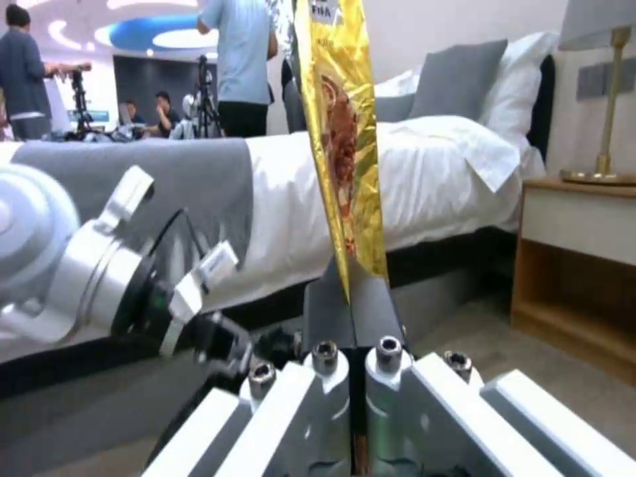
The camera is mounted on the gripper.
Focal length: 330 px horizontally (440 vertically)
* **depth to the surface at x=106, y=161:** 619 millimetres
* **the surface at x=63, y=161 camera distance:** 587 millimetres
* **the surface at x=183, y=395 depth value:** 812 millimetres
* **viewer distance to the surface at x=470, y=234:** 1225 millimetres
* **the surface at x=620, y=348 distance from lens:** 1003 millimetres
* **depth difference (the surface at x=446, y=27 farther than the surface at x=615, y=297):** 628 millimetres
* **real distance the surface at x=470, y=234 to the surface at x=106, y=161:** 1157 millimetres
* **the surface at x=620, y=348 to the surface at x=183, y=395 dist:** 1292 millimetres
